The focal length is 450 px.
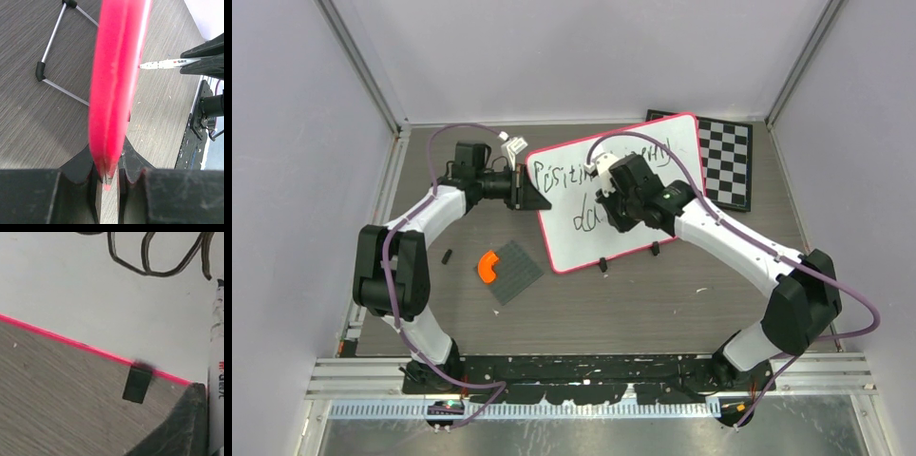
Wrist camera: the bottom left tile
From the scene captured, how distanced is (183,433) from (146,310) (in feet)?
0.410

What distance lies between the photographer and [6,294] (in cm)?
25.7

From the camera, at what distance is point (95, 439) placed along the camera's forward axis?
0.316 meters

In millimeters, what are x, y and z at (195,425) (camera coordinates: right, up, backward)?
(20, -20, -108)

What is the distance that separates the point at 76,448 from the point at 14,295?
11.8 cm

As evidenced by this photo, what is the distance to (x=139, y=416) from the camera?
0.307m

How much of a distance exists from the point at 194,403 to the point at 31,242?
12.1cm

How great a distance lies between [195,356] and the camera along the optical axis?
9.48 inches

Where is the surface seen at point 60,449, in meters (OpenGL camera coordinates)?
(-0.032, -0.071, -0.322)

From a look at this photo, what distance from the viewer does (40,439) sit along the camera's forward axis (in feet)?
1.060

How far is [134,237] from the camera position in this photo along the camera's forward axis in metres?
0.185

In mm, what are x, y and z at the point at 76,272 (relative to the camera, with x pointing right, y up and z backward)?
(-15, 33, -219)

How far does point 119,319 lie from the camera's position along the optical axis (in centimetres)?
23.8

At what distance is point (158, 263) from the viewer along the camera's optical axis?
0.192 metres

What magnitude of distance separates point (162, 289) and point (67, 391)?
0.132 m

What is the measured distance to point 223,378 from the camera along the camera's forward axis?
0.141 metres

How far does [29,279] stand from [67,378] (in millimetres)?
92
